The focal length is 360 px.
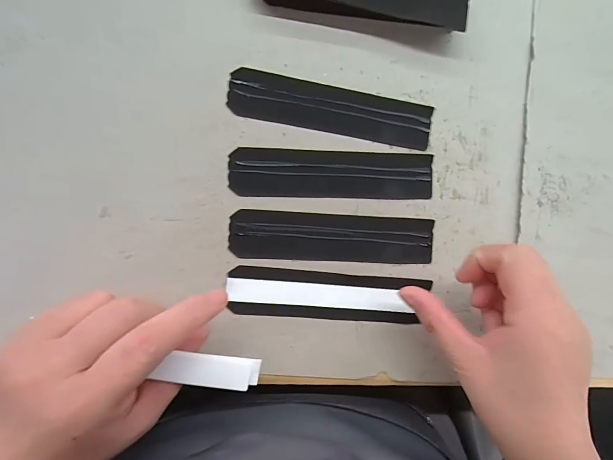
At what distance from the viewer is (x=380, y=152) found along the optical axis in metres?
0.251

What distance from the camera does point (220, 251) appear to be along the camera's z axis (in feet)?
0.783

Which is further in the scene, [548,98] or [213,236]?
[548,98]

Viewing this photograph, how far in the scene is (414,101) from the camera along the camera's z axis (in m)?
0.254

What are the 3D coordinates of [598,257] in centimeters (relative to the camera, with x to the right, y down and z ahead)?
(22.7, 2.1, 26.4)

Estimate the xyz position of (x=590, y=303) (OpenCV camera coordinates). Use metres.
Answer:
(0.221, 0.057, 0.265)

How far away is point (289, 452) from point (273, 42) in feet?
0.813

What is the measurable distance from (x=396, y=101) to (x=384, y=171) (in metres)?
0.051

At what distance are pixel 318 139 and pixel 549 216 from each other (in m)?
0.184

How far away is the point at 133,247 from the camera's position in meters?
0.236

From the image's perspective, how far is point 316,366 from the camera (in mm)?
245

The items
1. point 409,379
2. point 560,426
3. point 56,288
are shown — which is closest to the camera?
point 560,426

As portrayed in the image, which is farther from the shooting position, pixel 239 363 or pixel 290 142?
pixel 290 142

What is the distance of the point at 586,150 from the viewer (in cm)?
26.6

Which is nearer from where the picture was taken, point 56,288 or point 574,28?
point 56,288

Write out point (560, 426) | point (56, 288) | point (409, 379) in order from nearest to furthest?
point (560, 426) → point (56, 288) → point (409, 379)

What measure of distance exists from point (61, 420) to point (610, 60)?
0.421m

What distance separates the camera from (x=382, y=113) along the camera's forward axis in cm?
25.0

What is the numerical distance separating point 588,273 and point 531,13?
0.665 ft

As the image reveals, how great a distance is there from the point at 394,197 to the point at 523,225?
0.334 feet

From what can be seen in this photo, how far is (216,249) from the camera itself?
23.8 centimetres

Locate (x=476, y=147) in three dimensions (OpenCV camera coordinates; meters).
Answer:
(0.126, -0.061, 0.257)

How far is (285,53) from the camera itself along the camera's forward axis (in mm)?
244
